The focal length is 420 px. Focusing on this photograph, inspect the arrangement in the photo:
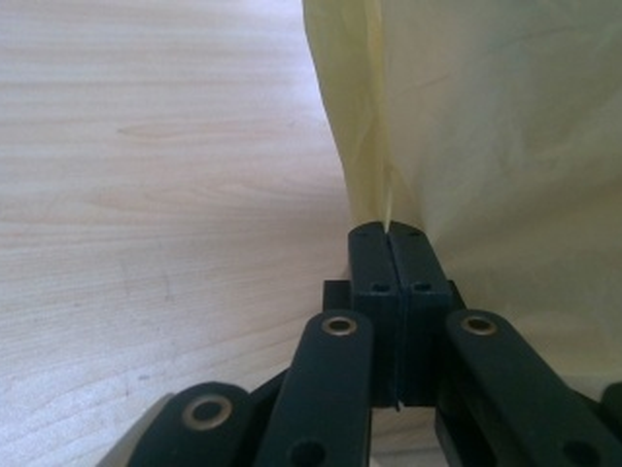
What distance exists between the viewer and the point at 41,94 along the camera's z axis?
0.292 m

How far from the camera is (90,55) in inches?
12.58

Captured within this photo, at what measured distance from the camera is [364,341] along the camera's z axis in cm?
7.0

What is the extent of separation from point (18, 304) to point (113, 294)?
43 millimetres

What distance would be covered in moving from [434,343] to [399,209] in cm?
6.6

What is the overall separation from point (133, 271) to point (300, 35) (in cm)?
27.9

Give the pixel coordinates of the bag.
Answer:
[558,146]

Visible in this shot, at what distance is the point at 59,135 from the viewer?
0.280m

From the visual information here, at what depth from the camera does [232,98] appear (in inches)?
13.35

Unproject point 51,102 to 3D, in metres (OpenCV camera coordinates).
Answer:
(-0.171, -0.087, 0.290)

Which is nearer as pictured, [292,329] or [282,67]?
[292,329]

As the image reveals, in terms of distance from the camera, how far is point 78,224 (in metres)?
0.254

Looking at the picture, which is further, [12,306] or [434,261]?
[12,306]

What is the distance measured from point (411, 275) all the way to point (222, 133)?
10.29 inches

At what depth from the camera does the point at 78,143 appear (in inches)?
11.04

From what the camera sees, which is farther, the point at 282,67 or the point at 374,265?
the point at 282,67

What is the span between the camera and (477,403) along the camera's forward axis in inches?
2.42

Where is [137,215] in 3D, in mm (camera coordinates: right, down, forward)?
(-106, -11, 267)
